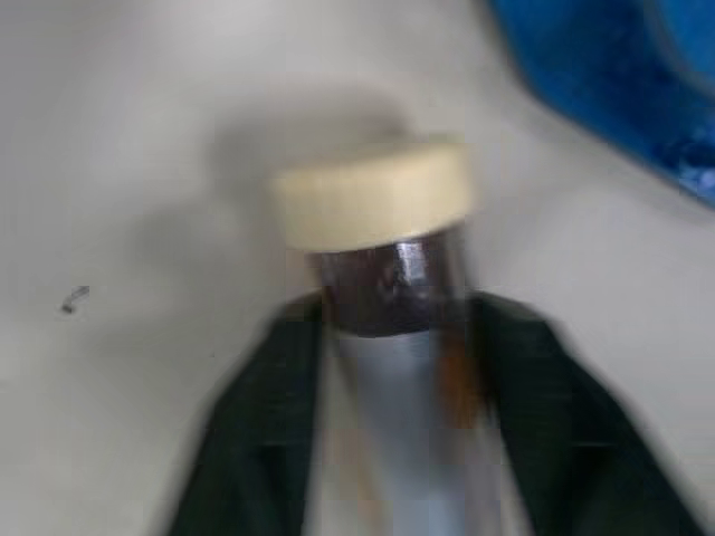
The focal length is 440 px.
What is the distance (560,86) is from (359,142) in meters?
0.043

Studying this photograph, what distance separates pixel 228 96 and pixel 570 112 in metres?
0.070

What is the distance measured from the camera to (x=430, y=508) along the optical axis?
0.090 m

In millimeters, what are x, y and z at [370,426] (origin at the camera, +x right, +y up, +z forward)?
(3, -33, 93)

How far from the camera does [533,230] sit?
3.72 inches

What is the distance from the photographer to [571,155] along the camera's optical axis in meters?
0.094

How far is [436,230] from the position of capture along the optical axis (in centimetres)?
8.0

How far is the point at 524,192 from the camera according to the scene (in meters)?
0.095

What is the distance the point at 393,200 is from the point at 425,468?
0.180 feet

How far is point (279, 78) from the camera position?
0.291 ft

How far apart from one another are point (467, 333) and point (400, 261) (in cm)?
2.1

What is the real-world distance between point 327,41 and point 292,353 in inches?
2.43

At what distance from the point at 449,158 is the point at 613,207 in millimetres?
43

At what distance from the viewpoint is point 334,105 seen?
0.296ft

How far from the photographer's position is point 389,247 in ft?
0.263

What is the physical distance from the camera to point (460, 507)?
3.55 inches

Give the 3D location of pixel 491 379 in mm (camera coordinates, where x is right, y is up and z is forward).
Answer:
(25, -21, 83)

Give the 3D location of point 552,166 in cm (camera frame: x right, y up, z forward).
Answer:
(4.2, 2.2, 9.3)
